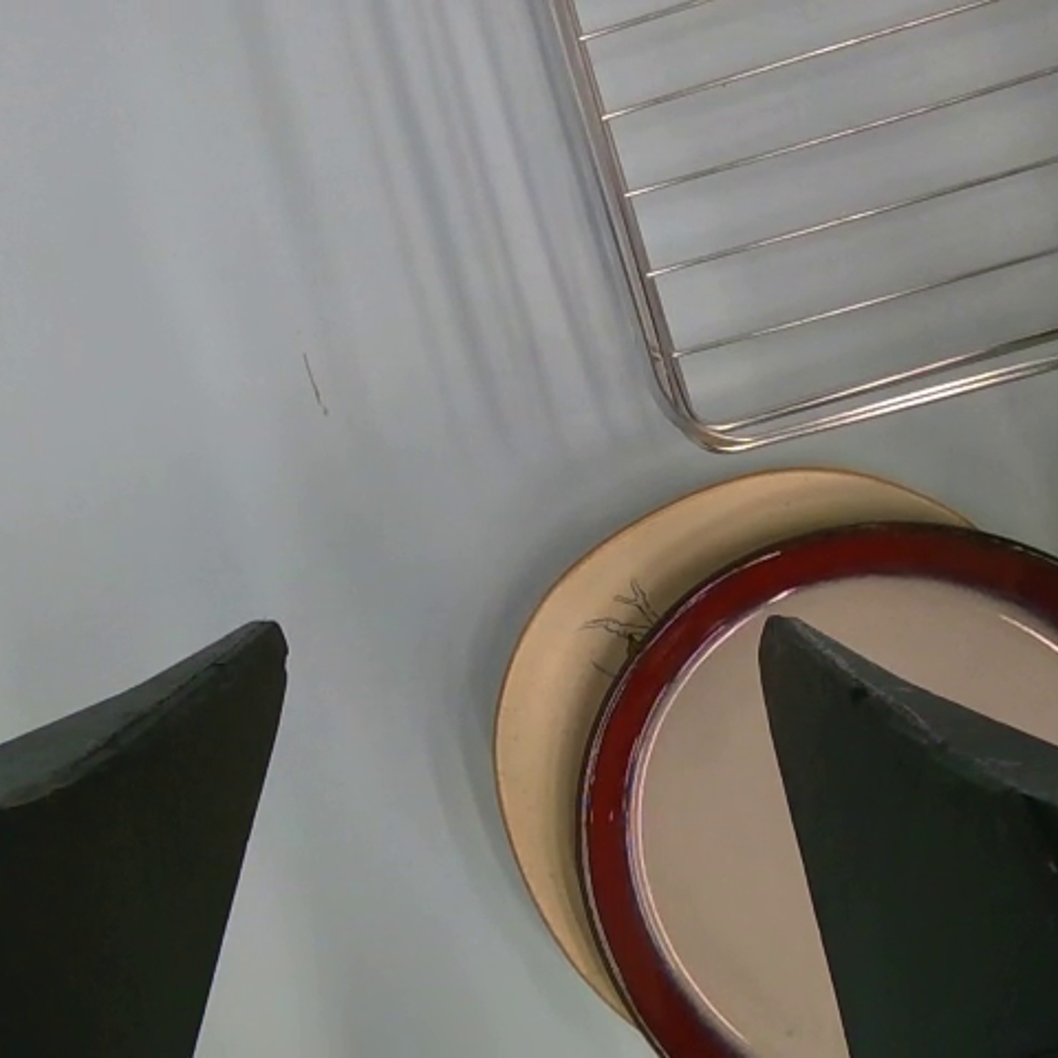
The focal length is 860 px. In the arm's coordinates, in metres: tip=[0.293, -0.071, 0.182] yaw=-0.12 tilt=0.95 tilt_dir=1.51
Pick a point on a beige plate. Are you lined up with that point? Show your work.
Beige plate: pixel (598, 611)
Spot straight below the gripper: (566, 616)
Offset right in the picture: about 0.011 m
Offset up in the picture: about 0.001 m
Picture right, in the arm's axes = (cos(yaw), sin(yaw)) = (cos(-0.12), sin(-0.12)) = (0.993, -0.120)
Picture up, in the arm's axes = (-sin(yaw), cos(yaw)) = (0.120, 0.993)
Move = offset right * picture right + offset up * picture up = 0.011 * (0.993, -0.120) + 0.001 * (0.120, 0.993) = (0.011, 0.000) m
New position = tip + move = (0.293, -0.071) + (0.011, 0.000) = (0.304, -0.071) m
Distance to move = sqrt(0.011^2 + 0.000^2) = 0.011 m
Lined up (within 0.02 m)? 0.011 < 0.02, so yes
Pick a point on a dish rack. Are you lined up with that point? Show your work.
Dish rack: pixel (882, 208)
Spot straight below the gripper: (566, 616)
Offset right in the picture: about 0.116 m
Offset up in the picture: about 0.146 m
Picture right, in the arm's axes = (cos(yaw), sin(yaw)) = (cos(-0.12), sin(-0.12)) = (0.993, -0.120)
Picture up, in the arm's axes = (-sin(yaw), cos(yaw)) = (0.120, 0.993)
Move = offset right * picture right + offset up * picture up = 0.116 * (0.993, -0.120) + 0.146 * (0.120, 0.993) = (0.133, 0.131) m
New position = tip + move = (0.293, -0.071) + (0.133, 0.131) = (0.426, 0.060) m
Distance to move = sqrt(0.133^2 + 0.131^2) = 0.187 m
Lined up (within 0.02 m)? 0.187 >= 0.02, so no
